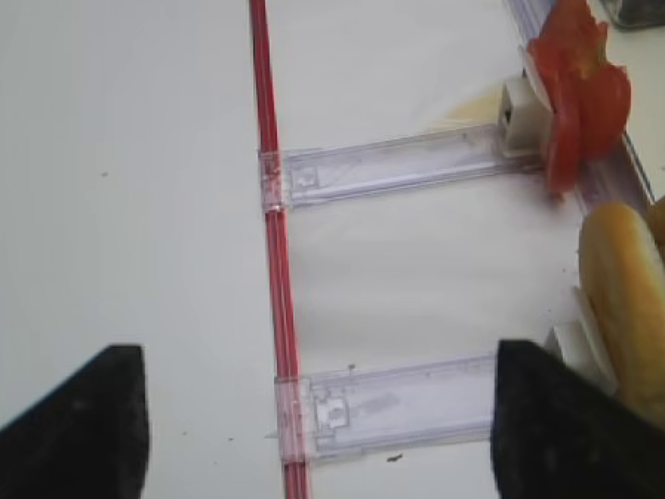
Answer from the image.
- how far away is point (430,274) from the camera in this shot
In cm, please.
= 36.7
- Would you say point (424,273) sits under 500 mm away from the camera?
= yes
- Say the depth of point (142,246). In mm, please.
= 396
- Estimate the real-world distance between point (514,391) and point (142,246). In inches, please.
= 12.5
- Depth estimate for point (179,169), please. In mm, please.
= 421
